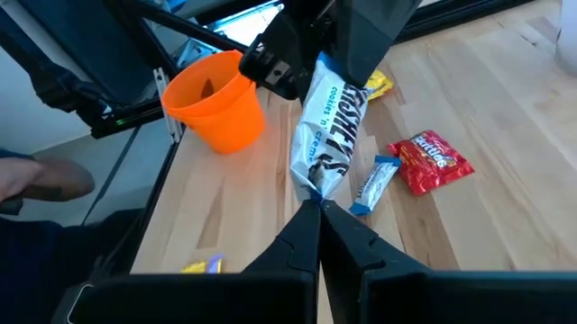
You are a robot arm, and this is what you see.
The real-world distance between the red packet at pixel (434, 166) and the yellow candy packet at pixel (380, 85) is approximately 185 millimeters.
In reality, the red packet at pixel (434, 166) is 69 millimeters wide.
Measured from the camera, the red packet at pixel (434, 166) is 337 millimeters away.
